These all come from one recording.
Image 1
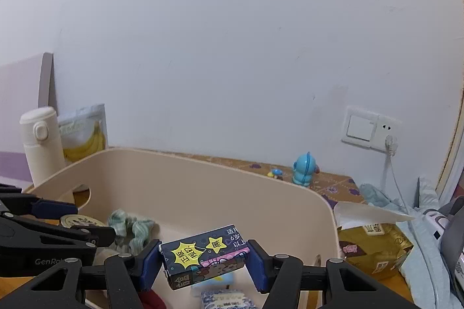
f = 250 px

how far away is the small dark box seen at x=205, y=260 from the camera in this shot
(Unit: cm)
Around 12.2 cm.
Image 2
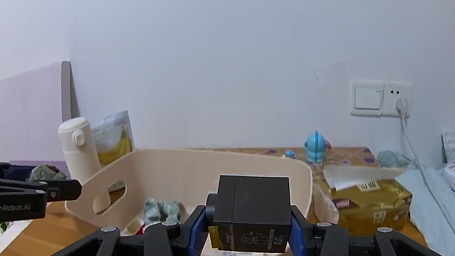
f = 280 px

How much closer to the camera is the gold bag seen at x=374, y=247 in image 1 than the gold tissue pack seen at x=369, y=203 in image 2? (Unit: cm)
11.9 cm.
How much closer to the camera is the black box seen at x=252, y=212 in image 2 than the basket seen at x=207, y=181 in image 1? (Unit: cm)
17.4 cm.
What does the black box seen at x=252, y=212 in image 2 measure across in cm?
Around 3.3 cm.
